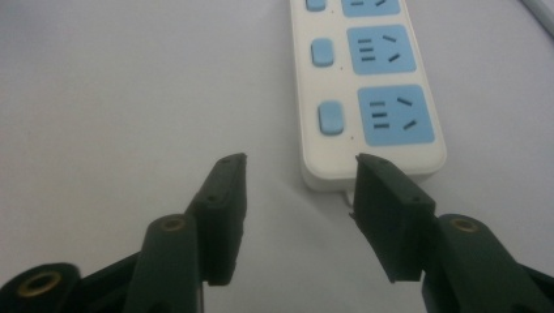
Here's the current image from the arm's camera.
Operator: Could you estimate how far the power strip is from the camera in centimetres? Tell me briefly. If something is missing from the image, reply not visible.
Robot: 15.4 centimeters or so.
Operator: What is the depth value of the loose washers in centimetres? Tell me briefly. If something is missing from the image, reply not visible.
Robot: not visible
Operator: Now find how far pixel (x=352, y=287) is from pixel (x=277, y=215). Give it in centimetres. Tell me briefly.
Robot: About 5.3 centimeters.
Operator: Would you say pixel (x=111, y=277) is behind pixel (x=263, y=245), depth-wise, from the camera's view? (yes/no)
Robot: No
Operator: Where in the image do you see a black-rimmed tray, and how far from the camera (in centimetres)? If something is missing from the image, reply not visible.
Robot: not visible
